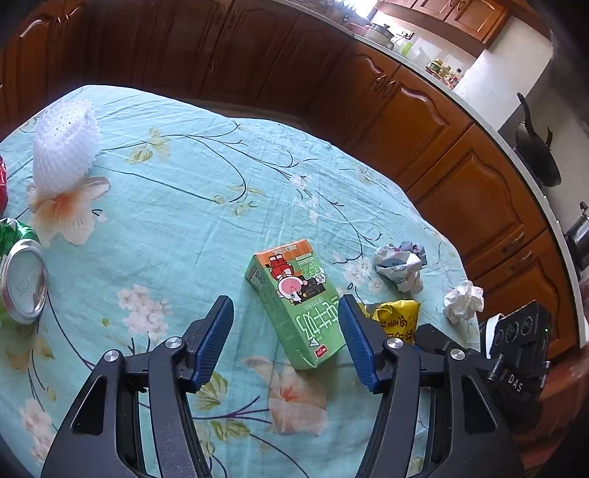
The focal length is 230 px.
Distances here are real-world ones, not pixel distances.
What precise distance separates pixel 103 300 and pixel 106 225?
62 mm

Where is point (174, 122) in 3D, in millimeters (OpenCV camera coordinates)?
(-138, -152, 235)

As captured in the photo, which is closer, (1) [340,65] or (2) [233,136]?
(2) [233,136]

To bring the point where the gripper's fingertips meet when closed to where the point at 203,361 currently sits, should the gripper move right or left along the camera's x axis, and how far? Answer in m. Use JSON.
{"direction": "left", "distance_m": 0.029}

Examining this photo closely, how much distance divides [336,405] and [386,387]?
0.359ft

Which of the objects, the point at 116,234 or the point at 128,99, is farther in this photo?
the point at 128,99

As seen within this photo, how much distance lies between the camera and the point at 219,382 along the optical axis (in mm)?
122

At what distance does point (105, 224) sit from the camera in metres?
0.14

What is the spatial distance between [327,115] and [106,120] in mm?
1275

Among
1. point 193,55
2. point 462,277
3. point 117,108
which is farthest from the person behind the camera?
point 193,55

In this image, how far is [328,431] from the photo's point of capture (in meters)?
0.12

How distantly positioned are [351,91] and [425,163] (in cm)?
60.5

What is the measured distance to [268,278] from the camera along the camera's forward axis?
0.473ft

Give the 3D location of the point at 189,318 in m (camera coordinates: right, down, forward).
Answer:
(-0.063, 0.052, 0.137)

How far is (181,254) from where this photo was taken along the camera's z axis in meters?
0.16

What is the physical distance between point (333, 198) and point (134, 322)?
25.0cm

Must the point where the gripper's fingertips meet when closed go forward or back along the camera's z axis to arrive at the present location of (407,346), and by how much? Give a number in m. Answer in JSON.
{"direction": "back", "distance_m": 0.060}

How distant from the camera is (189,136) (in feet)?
0.76

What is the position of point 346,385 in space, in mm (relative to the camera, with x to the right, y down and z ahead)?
(51, 117, 153)

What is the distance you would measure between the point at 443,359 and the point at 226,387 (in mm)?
125

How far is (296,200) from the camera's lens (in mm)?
242

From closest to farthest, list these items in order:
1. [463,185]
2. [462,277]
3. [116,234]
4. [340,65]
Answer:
[116,234] → [462,277] → [463,185] → [340,65]

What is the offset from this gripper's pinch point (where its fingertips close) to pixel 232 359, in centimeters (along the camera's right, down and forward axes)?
(-3.4, 4.4, 0.4)

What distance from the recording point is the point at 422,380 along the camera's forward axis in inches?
2.38

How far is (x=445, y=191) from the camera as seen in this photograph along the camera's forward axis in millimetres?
685

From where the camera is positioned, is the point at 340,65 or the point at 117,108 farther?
the point at 340,65

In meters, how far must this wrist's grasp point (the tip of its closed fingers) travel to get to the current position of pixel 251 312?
0.04
